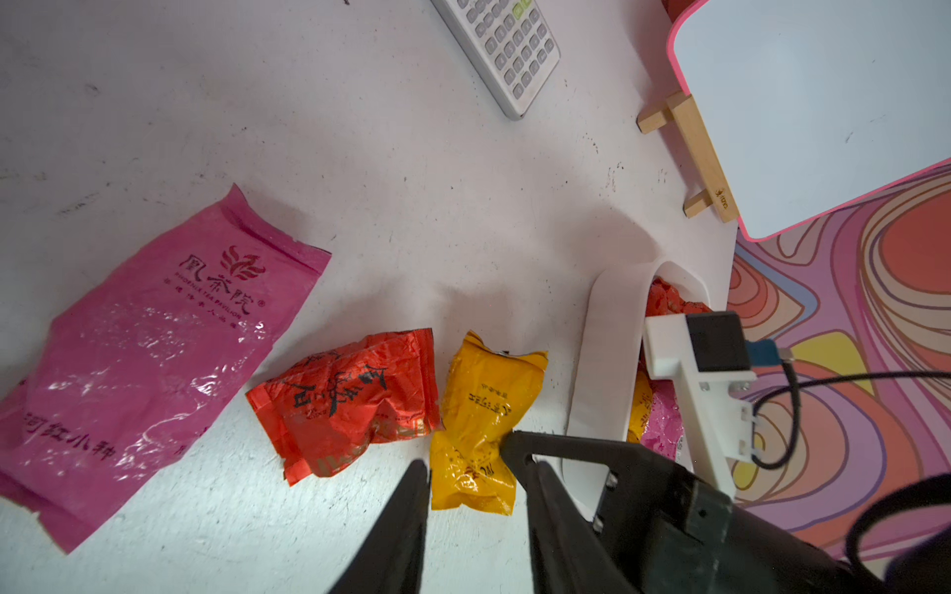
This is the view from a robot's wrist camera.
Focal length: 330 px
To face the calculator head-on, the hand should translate 17 mm right and 138 mm up.
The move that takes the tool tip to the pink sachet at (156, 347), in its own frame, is 121 mm left, 14 mm up and 41 mm forward.
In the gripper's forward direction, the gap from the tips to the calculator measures 229 mm.
